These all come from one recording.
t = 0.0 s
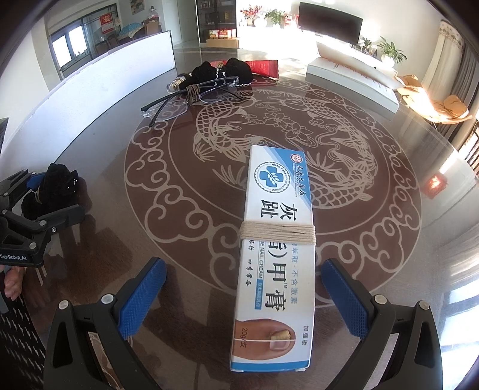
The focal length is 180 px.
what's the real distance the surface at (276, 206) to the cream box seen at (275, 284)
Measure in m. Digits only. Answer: 0.044
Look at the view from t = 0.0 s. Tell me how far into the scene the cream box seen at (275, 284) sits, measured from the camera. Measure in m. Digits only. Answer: 0.083
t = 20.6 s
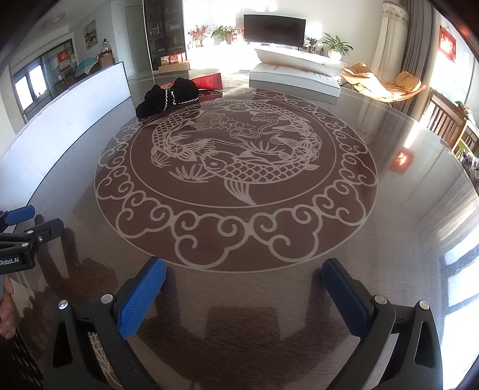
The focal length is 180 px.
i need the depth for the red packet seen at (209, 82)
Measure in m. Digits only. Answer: 0.284
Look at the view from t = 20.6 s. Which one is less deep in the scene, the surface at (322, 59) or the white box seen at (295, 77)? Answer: white box seen at (295, 77)
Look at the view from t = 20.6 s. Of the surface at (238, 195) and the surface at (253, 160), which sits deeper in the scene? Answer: surface at (253, 160)
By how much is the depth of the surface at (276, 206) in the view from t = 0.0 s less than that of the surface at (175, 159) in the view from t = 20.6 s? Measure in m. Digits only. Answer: 0.069
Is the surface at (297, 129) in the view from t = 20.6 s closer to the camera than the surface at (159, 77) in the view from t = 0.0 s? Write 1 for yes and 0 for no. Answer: 1
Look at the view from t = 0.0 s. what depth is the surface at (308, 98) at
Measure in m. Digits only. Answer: 0.221
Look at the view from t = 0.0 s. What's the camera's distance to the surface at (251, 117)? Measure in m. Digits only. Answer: 0.191
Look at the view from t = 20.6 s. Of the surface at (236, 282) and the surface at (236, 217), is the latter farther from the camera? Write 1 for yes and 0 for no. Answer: 1
